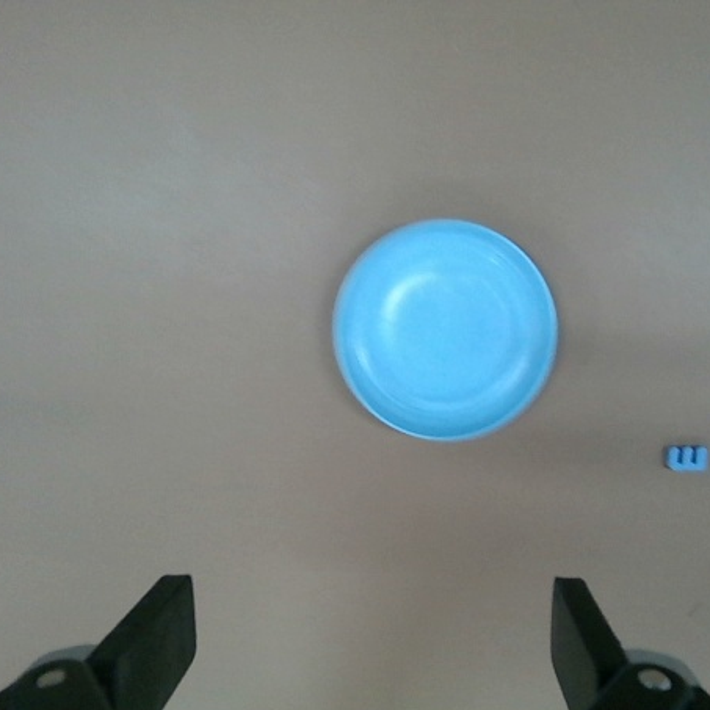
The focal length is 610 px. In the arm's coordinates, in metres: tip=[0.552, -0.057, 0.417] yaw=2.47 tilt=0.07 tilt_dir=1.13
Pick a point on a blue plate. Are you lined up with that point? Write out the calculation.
Blue plate: at (445, 329)
Where the gripper would land: (393, 382)
Gap right in the picture ~ 0.050 m
Gap up in the picture ~ 0.049 m
Picture right, in the arm's axes = (cos(yaw), sin(yaw)) = (cos(2.47), sin(2.47)) = (-0.783, 0.622)
Picture up, in the arm's axes = (-sin(yaw), cos(yaw)) = (-0.622, -0.783)
Move = gap right * picture right + gap up * picture up = 0.050 * (-0.783, 0.622) + 0.049 * (-0.622, -0.783) = (-0.070, -0.007) m
Target = tip + move = (0.552, -0.057) + (-0.070, -0.007) = (0.482, -0.064) m
Distance to move = sqrt((-0.070)**2 + (-0.007)**2) = 0.070 m
Lined up (within 0.02 m)? 0.070 >= 0.02, so no
